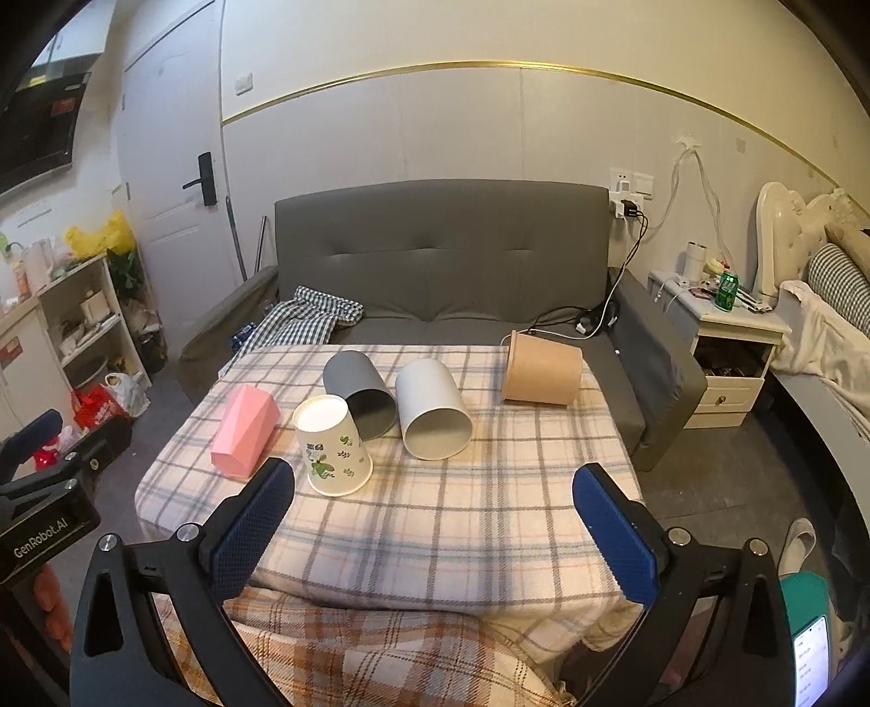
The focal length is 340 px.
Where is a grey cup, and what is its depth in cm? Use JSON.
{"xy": [352, 376], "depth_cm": 35.4}
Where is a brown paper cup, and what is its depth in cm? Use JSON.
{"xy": [545, 371], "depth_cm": 35.6}
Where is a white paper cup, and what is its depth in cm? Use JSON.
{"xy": [336, 457], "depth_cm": 27.9}
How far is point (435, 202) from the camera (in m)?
0.93
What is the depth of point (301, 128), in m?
0.91
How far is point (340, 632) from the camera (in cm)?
17.7
